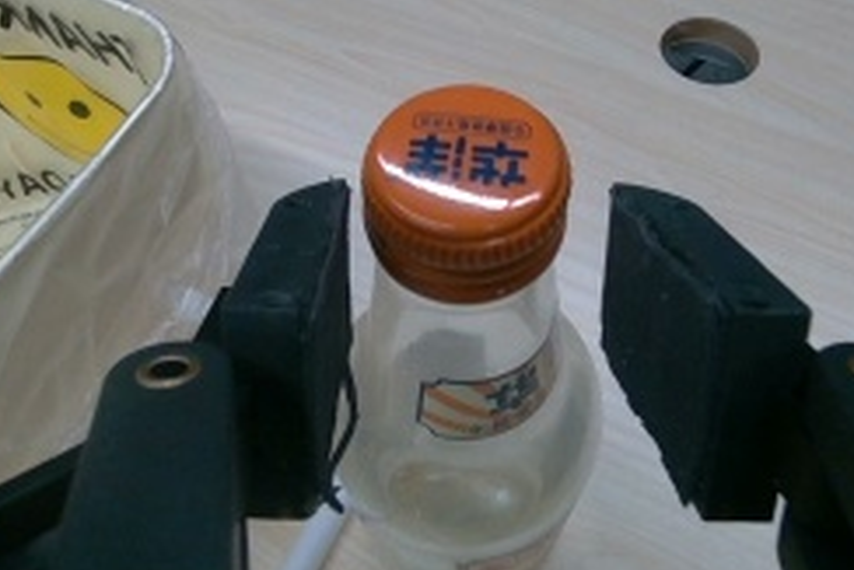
What's the grasp width for the orange cap? Use cm. -> Probably around 2.4 centimeters.
